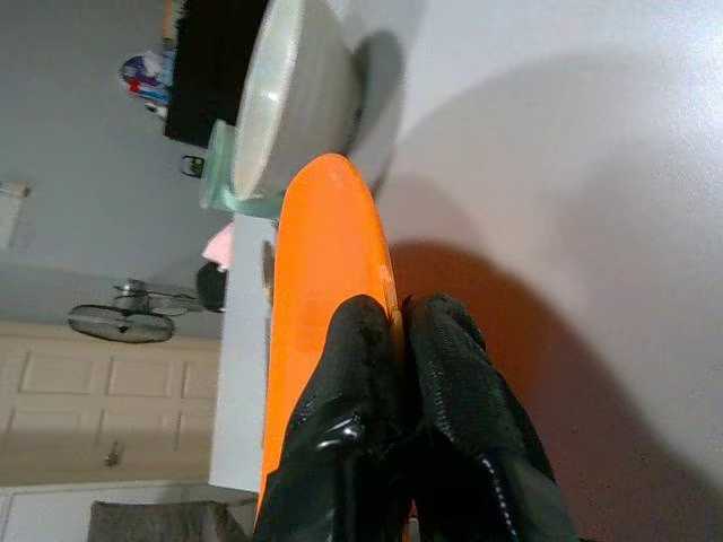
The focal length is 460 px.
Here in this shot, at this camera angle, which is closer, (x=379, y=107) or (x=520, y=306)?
(x=520, y=306)

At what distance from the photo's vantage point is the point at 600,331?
12.0 cm

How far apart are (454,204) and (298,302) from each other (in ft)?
0.29

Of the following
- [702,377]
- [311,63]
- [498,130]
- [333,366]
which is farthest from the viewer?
[311,63]

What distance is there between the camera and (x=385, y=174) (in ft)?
0.88

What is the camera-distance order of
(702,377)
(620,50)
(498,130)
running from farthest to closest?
(498,130) → (620,50) → (702,377)

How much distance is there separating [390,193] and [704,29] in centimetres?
16.5

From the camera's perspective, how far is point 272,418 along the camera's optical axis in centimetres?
24.5

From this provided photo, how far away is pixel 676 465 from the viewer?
0.316 feet

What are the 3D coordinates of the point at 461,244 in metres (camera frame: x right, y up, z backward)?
(0.041, 0.010, -0.186)

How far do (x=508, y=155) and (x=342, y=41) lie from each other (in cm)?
17.6

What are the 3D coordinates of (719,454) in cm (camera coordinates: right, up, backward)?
(7.1, -3.7, -9.0)

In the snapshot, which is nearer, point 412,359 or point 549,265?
point 412,359

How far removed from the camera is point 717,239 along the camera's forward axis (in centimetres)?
9.9

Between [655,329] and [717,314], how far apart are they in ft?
0.04

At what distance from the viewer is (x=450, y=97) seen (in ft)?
0.70

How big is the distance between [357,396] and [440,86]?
19.7 cm

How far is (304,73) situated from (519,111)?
0.14 m

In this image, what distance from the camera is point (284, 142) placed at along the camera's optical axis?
288 mm

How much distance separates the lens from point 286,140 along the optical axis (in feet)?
0.94

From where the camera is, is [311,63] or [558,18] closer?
[558,18]

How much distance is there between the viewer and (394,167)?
25.9 centimetres

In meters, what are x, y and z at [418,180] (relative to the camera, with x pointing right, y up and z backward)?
(0.029, 0.045, -0.232)
